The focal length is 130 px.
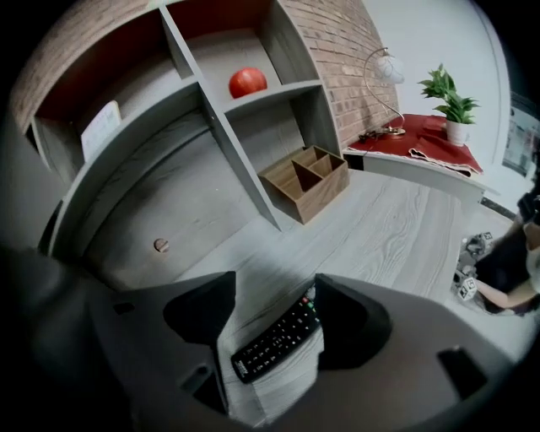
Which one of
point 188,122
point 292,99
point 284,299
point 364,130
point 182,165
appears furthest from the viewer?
point 364,130

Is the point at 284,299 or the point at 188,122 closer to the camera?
the point at 284,299

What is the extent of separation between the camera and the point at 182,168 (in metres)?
0.264

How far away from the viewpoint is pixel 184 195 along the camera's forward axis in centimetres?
29.0

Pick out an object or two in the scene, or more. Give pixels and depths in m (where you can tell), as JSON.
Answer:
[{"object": "grey wooden desk", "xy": [396, 245]}, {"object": "lamp", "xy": [384, 67]}, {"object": "wooden organiser box", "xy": [308, 182], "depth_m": 0.342}, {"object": "red-topped side table", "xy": [423, 146]}, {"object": "red ball", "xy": [247, 81]}, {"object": "black remote control", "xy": [278, 337]}]

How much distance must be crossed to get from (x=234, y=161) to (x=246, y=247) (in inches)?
8.43

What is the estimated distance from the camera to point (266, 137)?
338mm

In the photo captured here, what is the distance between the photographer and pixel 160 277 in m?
0.318

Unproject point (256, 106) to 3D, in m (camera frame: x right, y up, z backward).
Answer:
(-0.034, 0.233, -0.230)

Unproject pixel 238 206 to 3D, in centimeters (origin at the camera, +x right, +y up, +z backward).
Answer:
(-10.3, 2.2, -37.6)

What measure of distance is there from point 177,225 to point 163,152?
0.194m

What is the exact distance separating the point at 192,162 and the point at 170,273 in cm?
36.2

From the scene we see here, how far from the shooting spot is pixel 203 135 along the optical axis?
0.844 feet

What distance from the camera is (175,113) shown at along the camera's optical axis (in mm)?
179

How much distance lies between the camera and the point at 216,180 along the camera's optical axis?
1.041ft

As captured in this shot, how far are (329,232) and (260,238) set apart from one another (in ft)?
0.572

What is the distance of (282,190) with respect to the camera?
28.2 cm

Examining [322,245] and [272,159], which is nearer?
[322,245]
